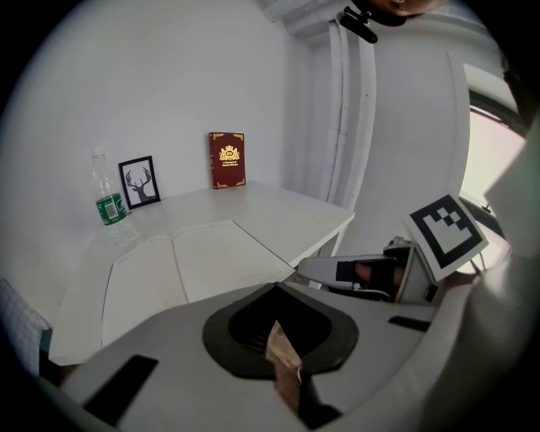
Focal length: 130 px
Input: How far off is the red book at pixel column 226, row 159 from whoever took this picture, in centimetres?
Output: 56.7 centimeters
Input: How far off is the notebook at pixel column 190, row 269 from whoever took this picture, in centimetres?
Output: 17.3 centimeters
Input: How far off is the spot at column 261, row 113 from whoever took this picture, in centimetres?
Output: 60.6 centimeters
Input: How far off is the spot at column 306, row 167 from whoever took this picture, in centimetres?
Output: 102.1 centimeters
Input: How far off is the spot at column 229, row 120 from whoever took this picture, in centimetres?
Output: 52.3 centimeters
